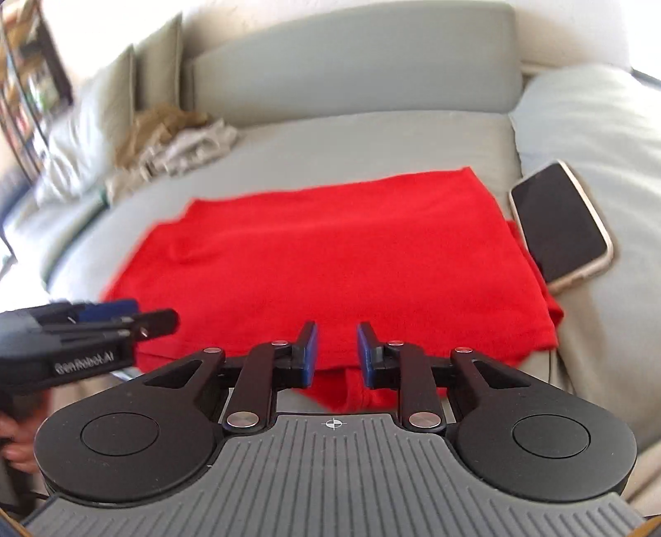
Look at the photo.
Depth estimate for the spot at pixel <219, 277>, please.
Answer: 28.0 cm
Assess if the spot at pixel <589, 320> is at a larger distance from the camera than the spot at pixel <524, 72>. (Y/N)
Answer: N
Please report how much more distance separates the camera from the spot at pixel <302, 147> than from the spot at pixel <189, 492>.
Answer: 45.9 cm
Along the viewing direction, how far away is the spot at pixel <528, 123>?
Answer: 35.8 cm
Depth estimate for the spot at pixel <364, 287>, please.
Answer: 22.0 cm
